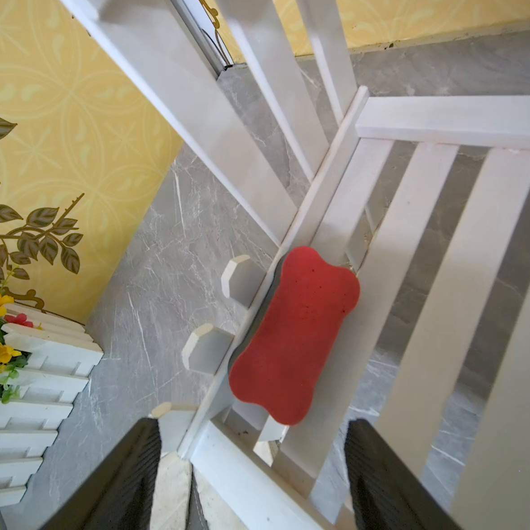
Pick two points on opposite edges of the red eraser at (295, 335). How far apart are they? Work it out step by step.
Real size ≈ 3.3 cm
Edges: (261, 319), (329, 351)
Size in pixels = √((329 − 261)² + (351 − 319)²) = 75 px
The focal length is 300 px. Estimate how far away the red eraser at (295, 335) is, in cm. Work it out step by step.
Depth = focal length × real size / size in pixels = 300 × 3.3 / 75 = 13.2 cm
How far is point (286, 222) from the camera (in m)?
0.160
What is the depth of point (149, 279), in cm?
43.5
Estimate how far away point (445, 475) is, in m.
0.209
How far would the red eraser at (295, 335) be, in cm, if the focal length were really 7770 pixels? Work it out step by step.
Depth = focal length × real size / size in pixels = 7770 × 3.3 / 75 = 341.9 cm
